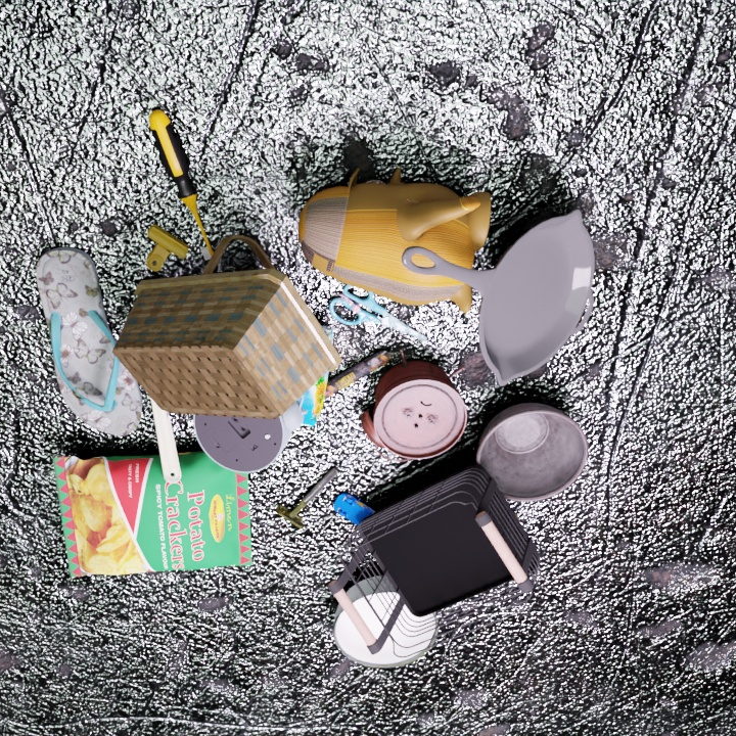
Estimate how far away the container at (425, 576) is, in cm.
120.8
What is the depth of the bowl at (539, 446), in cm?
124.6
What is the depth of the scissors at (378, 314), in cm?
118.0
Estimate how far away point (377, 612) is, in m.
1.354
